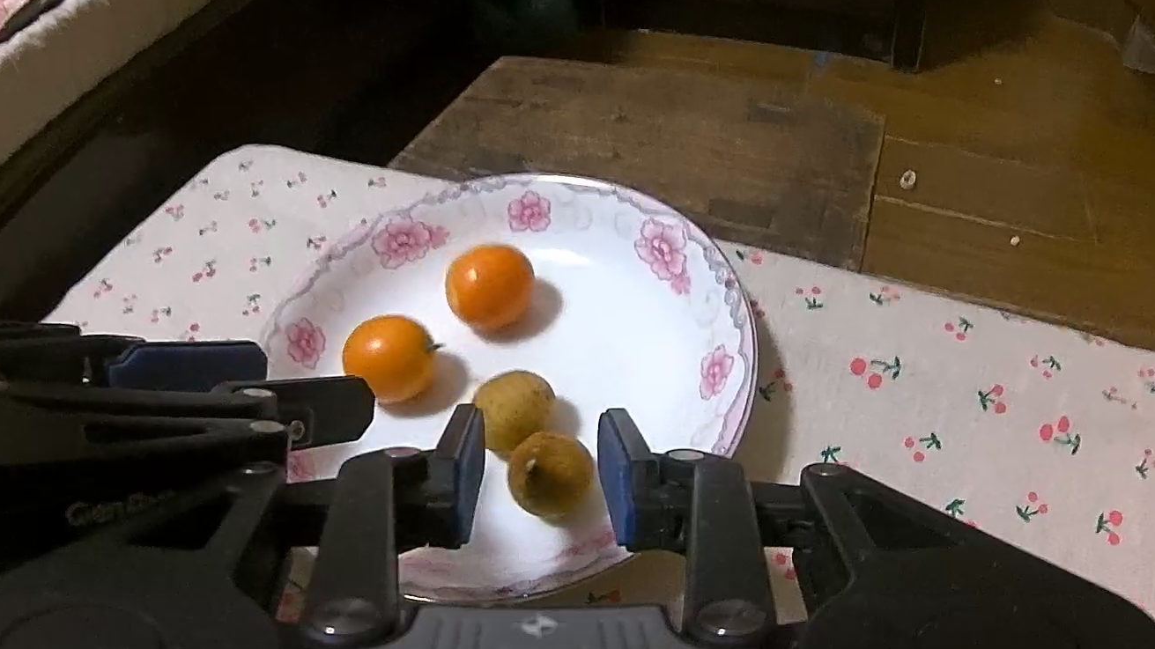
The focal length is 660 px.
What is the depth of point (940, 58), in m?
0.843
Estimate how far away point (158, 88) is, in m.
0.412
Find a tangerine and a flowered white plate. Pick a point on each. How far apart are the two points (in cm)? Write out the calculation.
Tangerine: at (489, 280), depth ~ 25.0 cm
Flowered white plate: at (636, 320), depth ~ 25.1 cm
Difference in the image plane ~ 5.9 cm
Depth difference = 25.1 - 25.0 = 0.1 cm
Straight-line distance = sqrt(difference in the image plane**2 + depth difference**2) = sqrt(5.9**2 + 0.1**2) = 5.9 cm
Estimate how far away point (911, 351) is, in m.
0.216
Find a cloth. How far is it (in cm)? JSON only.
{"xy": [1071, 443], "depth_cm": 17.4}
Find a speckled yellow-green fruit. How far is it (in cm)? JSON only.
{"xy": [519, 399], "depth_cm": 21.1}
